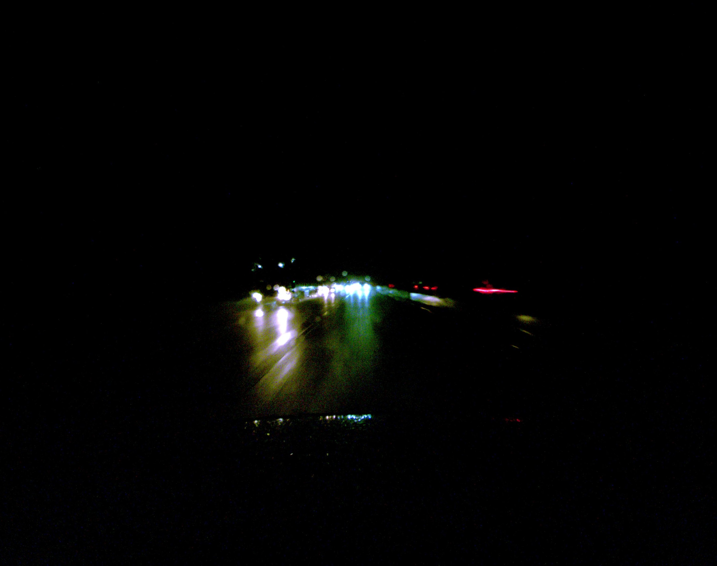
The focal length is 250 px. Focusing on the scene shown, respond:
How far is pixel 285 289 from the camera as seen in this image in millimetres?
20877

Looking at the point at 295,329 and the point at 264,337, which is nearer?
the point at 264,337

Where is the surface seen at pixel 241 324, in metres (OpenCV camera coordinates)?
(-5.33, 1.75, 11.34)

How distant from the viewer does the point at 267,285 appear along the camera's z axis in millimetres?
20607

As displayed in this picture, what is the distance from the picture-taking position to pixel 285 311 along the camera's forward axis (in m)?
16.1

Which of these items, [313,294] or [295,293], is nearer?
[295,293]

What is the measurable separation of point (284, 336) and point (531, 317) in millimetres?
7097

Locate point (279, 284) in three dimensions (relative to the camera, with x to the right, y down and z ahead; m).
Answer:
(-6.59, -0.09, 20.62)

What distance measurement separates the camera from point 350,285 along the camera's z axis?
261 feet

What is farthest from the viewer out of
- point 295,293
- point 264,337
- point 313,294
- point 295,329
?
point 313,294

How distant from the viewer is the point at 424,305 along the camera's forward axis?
46.0ft

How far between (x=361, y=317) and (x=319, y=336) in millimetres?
3996

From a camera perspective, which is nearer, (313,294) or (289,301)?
(289,301)

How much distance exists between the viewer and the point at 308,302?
78.1 feet

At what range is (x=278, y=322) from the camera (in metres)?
11.6

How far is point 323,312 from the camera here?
14.8 m

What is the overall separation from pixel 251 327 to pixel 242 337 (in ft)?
6.24

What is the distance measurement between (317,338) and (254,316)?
320 inches

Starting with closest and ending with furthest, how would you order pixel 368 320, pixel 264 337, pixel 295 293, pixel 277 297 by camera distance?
1. pixel 264 337
2. pixel 368 320
3. pixel 277 297
4. pixel 295 293

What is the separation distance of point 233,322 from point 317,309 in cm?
569

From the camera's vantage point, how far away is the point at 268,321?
39.2ft

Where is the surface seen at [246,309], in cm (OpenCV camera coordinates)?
(-848, 175, 1882)

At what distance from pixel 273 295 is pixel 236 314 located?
17.5 feet
